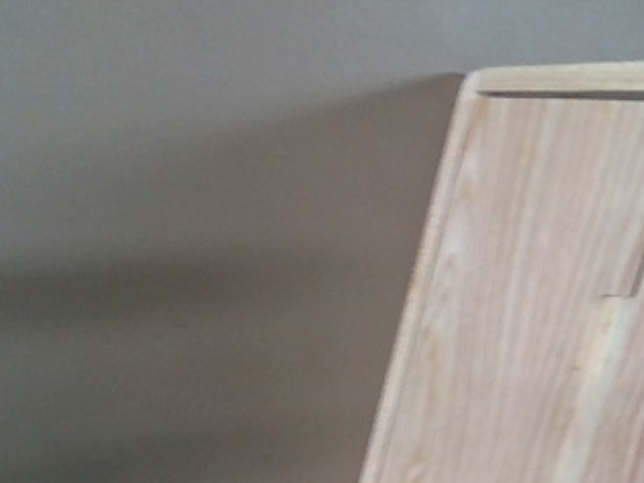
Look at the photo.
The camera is 39 centimeters above the table.
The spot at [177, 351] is 0 centimeters above the table.
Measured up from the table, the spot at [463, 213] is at 4 centimeters.
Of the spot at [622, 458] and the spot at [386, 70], the spot at [622, 458] is higher.
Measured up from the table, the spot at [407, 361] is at 2 centimeters.
